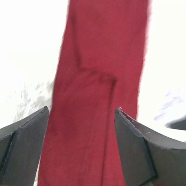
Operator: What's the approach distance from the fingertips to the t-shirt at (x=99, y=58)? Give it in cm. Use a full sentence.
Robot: In the gripper's forward direction, the gap from the tips to the t-shirt at (x=99, y=58) measures 20.9 centimetres.
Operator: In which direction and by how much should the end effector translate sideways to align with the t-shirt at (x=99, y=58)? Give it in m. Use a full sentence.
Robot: The horizontal offset in the image from the tool tip to the t-shirt at (x=99, y=58) is 0.032 metres to the right.
